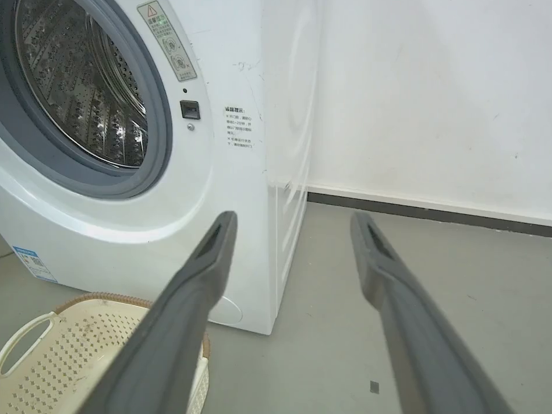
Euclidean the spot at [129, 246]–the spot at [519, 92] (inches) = 37
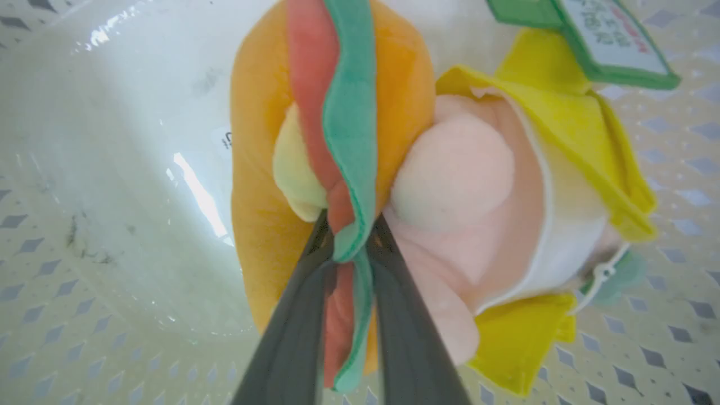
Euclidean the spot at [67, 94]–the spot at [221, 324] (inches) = 6
